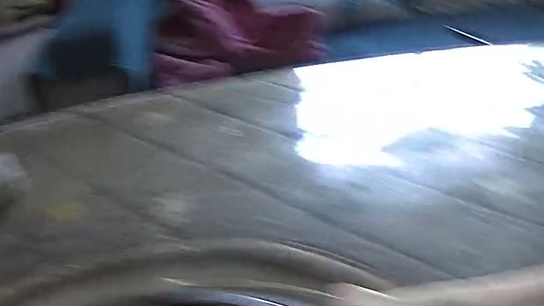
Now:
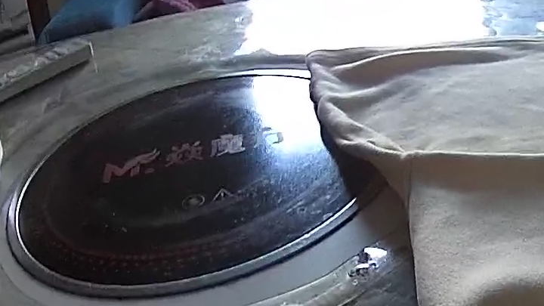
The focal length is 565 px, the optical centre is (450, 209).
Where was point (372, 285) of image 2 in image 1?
out of view
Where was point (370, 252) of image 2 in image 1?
out of view
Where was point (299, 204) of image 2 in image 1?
out of view
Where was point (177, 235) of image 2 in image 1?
out of view
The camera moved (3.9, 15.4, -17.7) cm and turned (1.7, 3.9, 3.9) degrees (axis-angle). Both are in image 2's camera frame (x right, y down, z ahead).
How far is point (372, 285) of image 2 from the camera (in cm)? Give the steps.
In image 1: out of view, so can't triangulate
Depth ≈ 20.9 cm
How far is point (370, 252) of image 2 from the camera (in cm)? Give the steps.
In image 1: out of view, so can't triangulate
Depth ≈ 22.6 cm
